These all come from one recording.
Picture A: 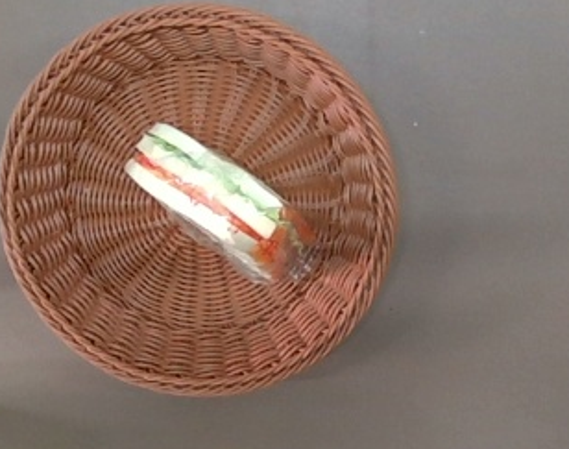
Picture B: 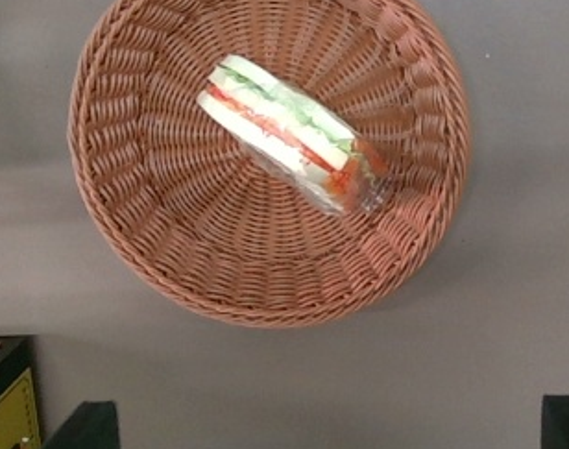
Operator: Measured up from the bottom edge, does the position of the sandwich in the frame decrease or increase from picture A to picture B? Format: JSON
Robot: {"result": "increase"}
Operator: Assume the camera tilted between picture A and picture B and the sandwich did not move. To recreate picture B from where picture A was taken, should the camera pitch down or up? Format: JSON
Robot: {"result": "down"}
